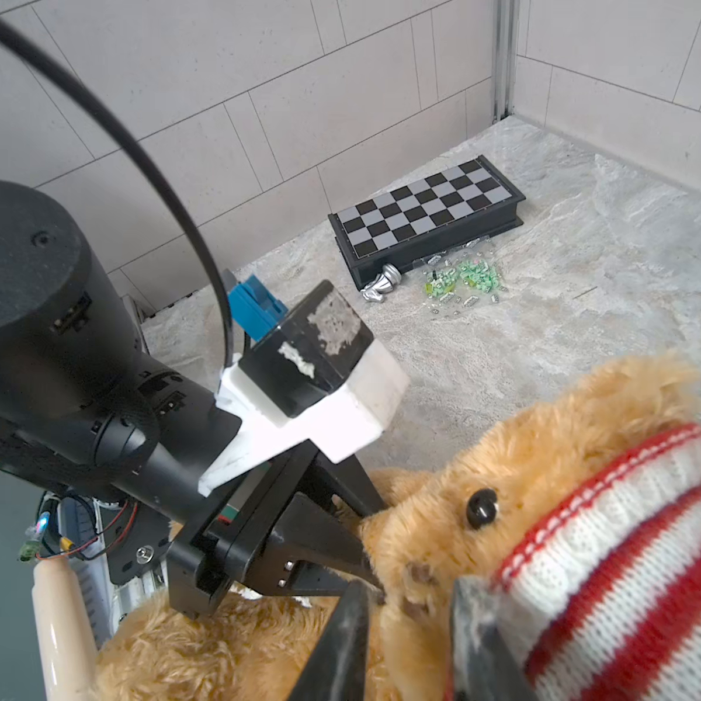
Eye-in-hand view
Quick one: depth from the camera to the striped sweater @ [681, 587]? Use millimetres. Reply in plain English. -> The striped sweater @ [681, 587] lies at roughly 84 millimetres from the camera.
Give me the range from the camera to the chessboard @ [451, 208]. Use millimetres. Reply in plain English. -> The range from the camera to the chessboard @ [451, 208] is 537 millimetres.
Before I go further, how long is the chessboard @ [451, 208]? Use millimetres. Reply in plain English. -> The longest measurement of the chessboard @ [451, 208] is around 251 millimetres.
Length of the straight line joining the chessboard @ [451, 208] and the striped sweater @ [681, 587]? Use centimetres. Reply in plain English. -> In the real scene, the chessboard @ [451, 208] and the striped sweater @ [681, 587] are separated by 52.1 centimetres, point to point.
